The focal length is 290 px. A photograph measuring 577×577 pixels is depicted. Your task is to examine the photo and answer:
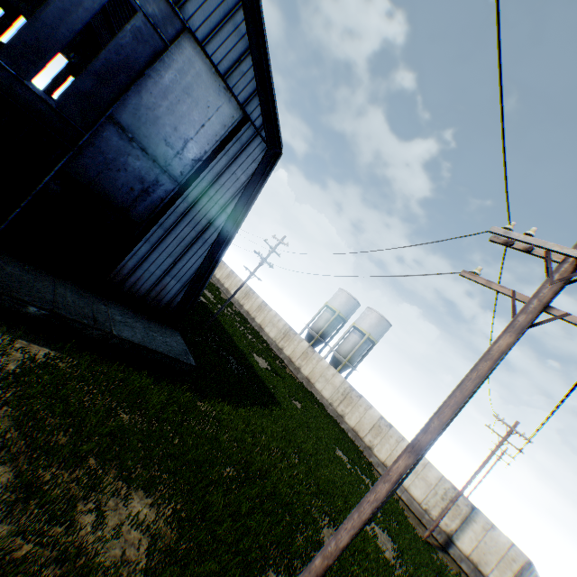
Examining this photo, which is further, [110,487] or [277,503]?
[277,503]

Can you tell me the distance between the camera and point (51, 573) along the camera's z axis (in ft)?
15.8

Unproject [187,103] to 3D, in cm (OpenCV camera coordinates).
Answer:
(-417, -762, 1187)

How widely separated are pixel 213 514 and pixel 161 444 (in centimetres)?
256

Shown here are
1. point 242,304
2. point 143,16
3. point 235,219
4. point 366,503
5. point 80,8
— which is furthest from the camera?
point 242,304

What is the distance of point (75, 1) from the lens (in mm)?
8906

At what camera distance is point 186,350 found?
48.6ft

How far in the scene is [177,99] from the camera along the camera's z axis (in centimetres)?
1162

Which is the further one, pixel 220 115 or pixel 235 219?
pixel 235 219

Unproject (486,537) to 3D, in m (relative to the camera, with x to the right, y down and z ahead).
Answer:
(13.48, 16.98, 19.66)

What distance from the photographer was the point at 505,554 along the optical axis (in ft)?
61.9

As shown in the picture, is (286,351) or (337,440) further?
(286,351)

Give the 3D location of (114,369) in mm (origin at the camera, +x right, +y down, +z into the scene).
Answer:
(-5983, 2782, 9945)

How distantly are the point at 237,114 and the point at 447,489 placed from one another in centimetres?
2856

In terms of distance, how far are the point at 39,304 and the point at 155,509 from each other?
7.18 m

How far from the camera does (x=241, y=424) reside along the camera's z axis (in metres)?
13.3

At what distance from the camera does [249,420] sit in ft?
46.6

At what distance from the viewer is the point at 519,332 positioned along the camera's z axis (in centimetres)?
429

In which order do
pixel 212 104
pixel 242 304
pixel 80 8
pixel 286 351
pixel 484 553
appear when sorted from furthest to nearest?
pixel 242 304 → pixel 286 351 → pixel 484 553 → pixel 212 104 → pixel 80 8

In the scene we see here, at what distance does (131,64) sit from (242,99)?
177 inches

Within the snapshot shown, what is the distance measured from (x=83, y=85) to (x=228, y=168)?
234 inches

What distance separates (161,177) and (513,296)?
13.1 metres

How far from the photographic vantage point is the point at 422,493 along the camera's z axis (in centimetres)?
2247
